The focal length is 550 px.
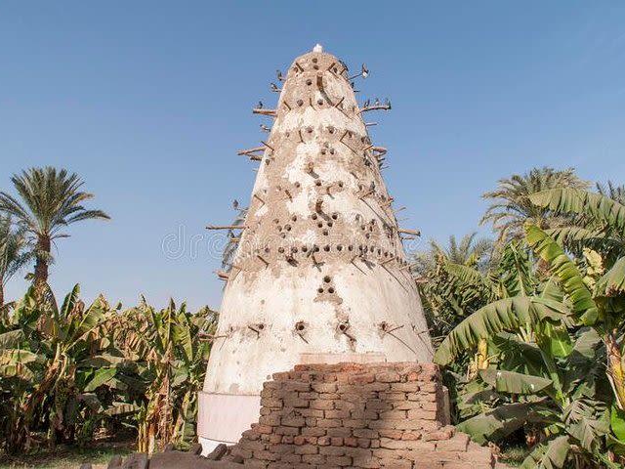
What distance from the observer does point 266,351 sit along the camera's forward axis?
1160 cm

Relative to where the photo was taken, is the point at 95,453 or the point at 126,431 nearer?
the point at 95,453

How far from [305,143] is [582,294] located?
746cm

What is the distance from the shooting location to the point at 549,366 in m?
10.4

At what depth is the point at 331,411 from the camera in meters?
7.61

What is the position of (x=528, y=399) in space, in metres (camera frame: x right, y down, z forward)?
(5.39, 4.10, 13.82)

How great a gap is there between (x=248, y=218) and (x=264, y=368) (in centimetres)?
419

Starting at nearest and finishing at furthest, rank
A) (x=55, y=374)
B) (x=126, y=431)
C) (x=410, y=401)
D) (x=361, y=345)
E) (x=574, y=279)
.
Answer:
(x=410, y=401) → (x=574, y=279) → (x=361, y=345) → (x=55, y=374) → (x=126, y=431)

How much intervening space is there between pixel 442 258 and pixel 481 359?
17.1 ft

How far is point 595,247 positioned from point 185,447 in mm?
13473

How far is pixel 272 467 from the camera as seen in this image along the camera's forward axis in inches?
304

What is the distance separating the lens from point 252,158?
15569mm

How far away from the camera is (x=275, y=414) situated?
7883 mm

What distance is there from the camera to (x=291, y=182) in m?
13.5

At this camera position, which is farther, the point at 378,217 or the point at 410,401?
the point at 378,217

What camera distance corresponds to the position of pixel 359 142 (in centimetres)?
1430

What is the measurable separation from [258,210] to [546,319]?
7.21 metres

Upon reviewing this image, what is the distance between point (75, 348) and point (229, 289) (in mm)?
8156

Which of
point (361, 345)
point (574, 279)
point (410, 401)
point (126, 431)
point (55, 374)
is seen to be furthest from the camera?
point (126, 431)

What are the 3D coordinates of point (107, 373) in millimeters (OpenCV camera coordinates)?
(-7036, 4785, 18661)

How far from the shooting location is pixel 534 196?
31.9 ft

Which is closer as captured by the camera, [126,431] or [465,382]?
[465,382]

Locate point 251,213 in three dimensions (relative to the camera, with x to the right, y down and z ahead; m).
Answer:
(-1.56, -0.54, 13.99)
